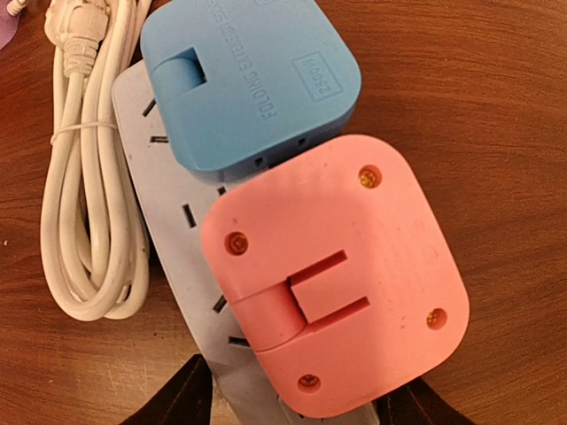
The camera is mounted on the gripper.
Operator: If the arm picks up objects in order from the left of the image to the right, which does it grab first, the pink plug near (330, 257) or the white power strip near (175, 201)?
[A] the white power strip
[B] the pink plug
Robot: [A]
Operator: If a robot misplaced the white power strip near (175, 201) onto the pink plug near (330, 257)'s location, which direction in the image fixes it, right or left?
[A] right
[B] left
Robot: [B]
